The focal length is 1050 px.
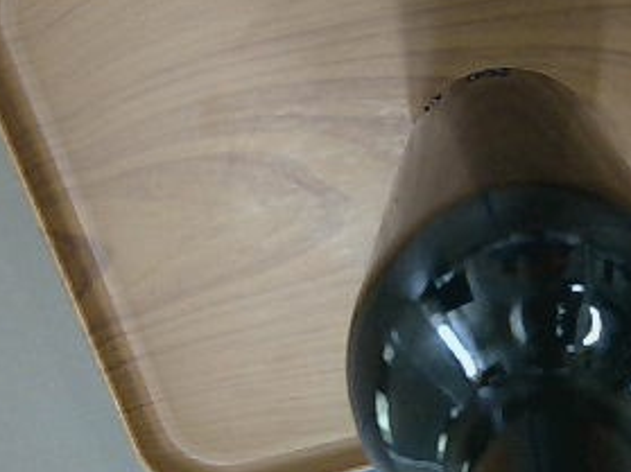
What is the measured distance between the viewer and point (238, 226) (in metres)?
0.388

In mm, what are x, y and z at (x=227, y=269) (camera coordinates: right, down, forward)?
(-32, 12, 395)

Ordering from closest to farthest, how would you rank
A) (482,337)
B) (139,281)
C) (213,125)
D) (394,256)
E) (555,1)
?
(482,337) < (394,256) < (555,1) < (213,125) < (139,281)

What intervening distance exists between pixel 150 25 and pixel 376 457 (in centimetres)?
21.0

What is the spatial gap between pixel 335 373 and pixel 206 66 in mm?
127

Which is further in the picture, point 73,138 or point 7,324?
point 7,324

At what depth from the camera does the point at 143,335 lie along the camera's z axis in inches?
16.05

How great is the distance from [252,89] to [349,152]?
0.132ft

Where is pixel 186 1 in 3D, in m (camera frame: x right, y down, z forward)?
(-0.043, -0.079, 0.358)

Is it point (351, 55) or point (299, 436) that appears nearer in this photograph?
point (351, 55)

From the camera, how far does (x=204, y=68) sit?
36.7cm

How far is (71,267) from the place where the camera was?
1.301 ft

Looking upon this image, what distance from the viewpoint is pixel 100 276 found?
0.399 meters

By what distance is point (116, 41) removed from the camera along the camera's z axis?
0.366 m

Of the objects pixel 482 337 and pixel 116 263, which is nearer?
pixel 482 337

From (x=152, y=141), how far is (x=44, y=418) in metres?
0.124

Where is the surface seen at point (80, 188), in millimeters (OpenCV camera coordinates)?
(-82, -17, 386)

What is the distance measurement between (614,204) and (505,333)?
38 millimetres

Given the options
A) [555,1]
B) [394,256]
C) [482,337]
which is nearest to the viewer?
[482,337]

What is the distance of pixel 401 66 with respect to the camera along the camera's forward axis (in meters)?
0.360

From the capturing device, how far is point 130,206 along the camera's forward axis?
38.8cm

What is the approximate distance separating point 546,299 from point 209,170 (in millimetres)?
219

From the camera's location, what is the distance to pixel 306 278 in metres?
0.394
